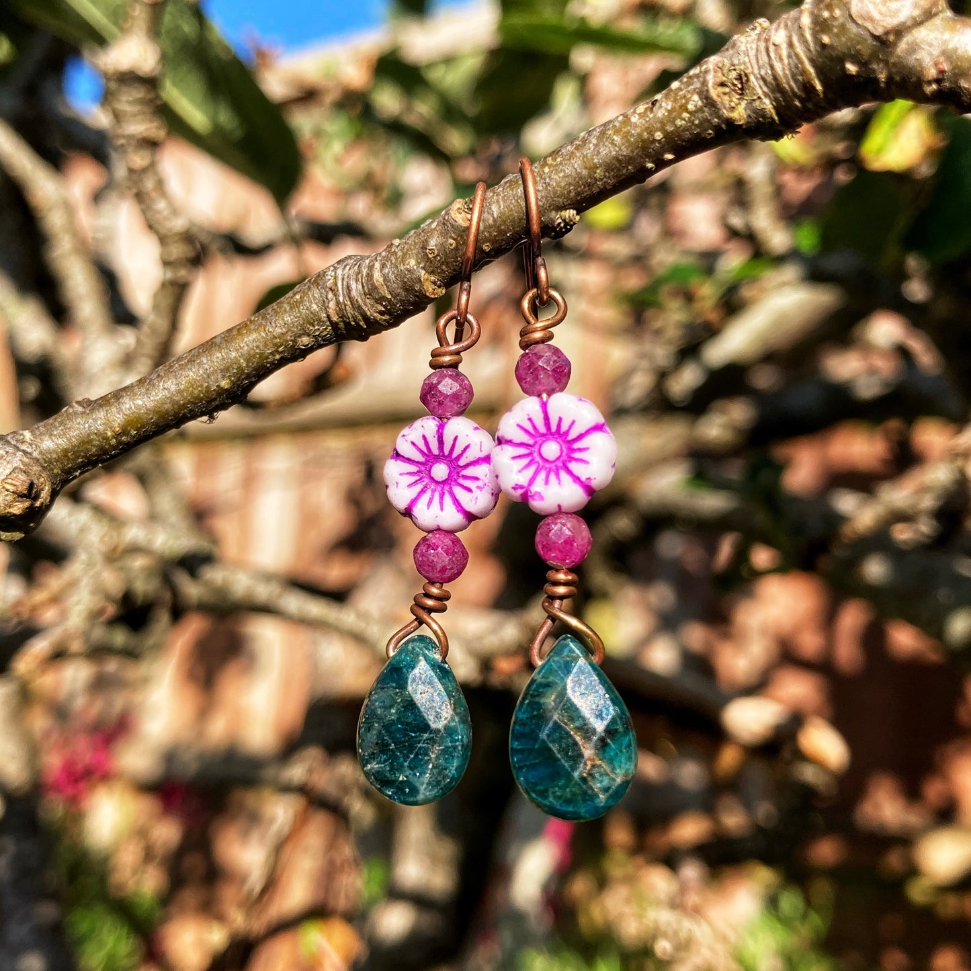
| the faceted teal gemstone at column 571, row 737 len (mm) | 13 |
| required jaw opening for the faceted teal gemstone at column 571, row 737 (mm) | 9 |
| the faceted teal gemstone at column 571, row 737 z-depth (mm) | 94 |
